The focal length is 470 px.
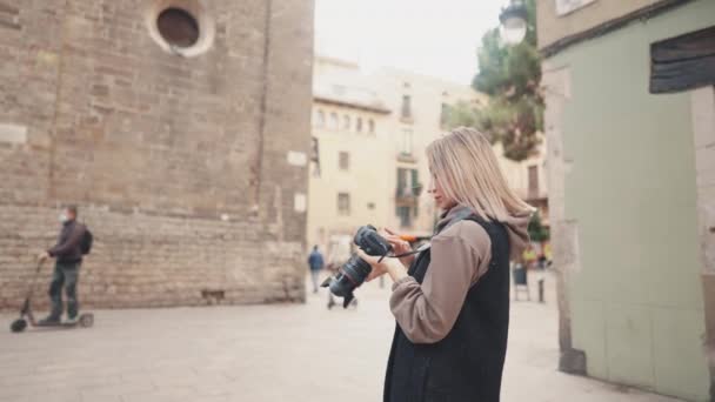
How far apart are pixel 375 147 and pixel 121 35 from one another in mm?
22083

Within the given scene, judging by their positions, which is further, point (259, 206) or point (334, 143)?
point (334, 143)

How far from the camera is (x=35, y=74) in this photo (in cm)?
838

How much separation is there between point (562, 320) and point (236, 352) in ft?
11.4

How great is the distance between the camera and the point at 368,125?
1195 inches

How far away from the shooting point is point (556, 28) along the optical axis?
505cm

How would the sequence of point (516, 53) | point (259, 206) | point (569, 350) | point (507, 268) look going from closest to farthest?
point (507, 268) → point (569, 350) → point (259, 206) → point (516, 53)

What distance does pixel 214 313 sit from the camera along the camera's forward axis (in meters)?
8.56

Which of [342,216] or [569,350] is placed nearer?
[569,350]

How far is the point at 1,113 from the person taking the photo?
804 cm

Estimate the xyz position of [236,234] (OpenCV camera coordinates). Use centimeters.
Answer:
(-259, 72, 1018)

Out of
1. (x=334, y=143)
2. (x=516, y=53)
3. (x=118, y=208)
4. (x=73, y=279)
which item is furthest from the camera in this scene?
(x=334, y=143)

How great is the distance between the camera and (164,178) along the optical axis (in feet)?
31.0

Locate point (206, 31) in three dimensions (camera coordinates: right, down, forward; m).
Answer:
(-3.30, -3.71, 10.36)

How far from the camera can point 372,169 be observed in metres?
30.4

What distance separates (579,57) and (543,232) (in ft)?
97.8

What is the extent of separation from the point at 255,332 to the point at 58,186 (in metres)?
4.80

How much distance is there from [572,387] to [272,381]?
2.59m

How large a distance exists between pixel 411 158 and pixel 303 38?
71.0 ft

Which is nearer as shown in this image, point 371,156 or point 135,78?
point 135,78

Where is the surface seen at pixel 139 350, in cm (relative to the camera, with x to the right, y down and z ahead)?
(-242, 167, 527)

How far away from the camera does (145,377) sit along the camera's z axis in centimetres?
420

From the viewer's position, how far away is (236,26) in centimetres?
1056
